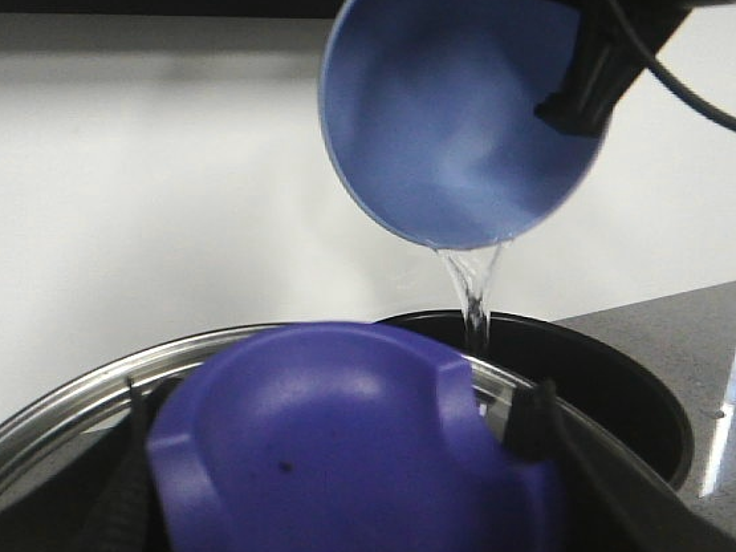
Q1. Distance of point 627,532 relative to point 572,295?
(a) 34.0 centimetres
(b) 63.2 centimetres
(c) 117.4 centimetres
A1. b

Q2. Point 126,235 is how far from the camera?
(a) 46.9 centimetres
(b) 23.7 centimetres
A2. a

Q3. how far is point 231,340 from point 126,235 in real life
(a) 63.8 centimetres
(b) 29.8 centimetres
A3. b

